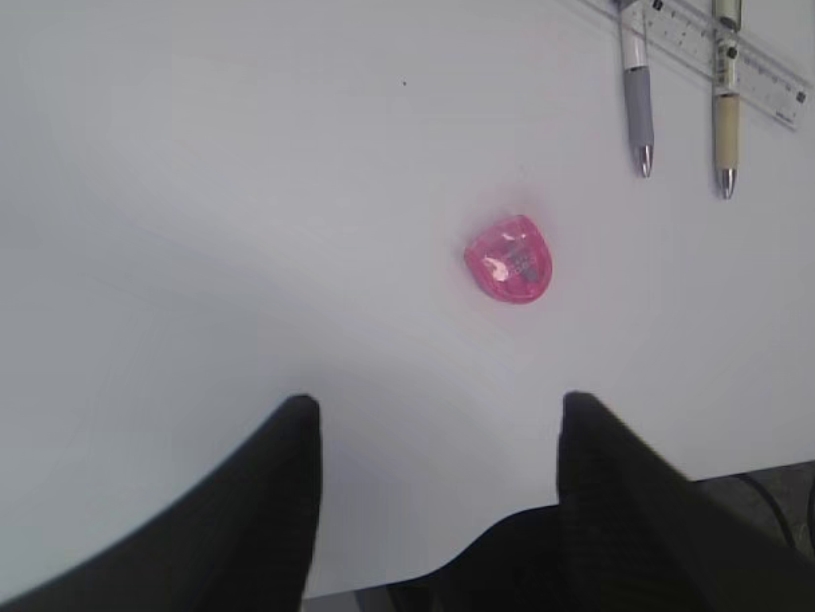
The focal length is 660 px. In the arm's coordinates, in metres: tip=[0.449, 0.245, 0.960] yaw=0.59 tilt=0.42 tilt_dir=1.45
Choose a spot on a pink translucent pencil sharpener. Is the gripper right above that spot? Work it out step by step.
Pink translucent pencil sharpener: at (507, 259)
Spot straight below the gripper: (320, 313)
Offset right in the picture ≈ 0.088 m
Offset up in the picture ≈ 0.025 m
Picture right, in the arm's axes = (cos(yaw), sin(yaw)) = (cos(0.59), sin(0.59)) = (0.831, 0.556)
Picture up, in the arm's axes = (-sin(yaw), cos(yaw)) = (-0.556, 0.831)
Move = offset right × picture right + offset up × picture up = 0.088 × (0.831, 0.556) + 0.025 × (-0.556, 0.831) = (0.059, 0.070) m
New position = tip + move = (0.449, 0.245) + (0.059, 0.070) = (0.508, 0.315) m
Length of the move = √(0.059² + 0.070²) = 0.092 m
Lined up (within 0.02 m)? 0.092 ≥ 0.02, so no
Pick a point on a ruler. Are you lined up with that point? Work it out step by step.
Ruler: at (677, 24)
Spot straight below the gripper: (320, 313)
Offset right in the picture ≈ 0.186 m
Offset up in the picture ≈ 0.147 m
Picture right, in the arm's axes = (cos(yaw), sin(yaw)) = (cos(0.59), sin(0.59)) = (0.831, 0.556)
Picture up, in the arm's axes = (-sin(yaw), cos(yaw)) = (-0.556, 0.831)
Move = offset right × picture right + offset up × picture up = 0.186 × (0.831, 0.556) + 0.147 × (-0.556, 0.831) = (0.073, 0.226) m
New position = tip + move = (0.449, 0.245) + (0.073, 0.226) = (0.522, 0.471) m
Length of the move = √(0.073² + 0.226²) = 0.237 m
Lined up (within 0.02 m)? 0.237 ≥ 0.02, so no
